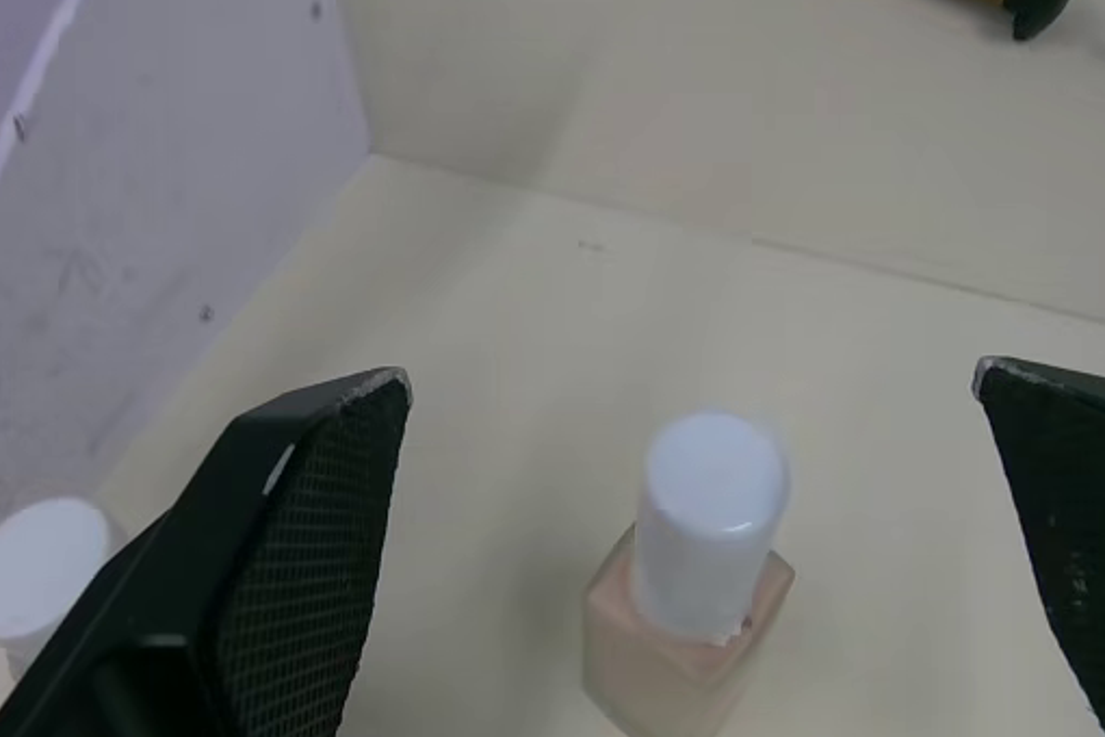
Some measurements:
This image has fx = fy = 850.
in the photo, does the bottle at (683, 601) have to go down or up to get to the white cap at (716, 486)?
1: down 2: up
2
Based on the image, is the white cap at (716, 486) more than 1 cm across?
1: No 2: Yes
2
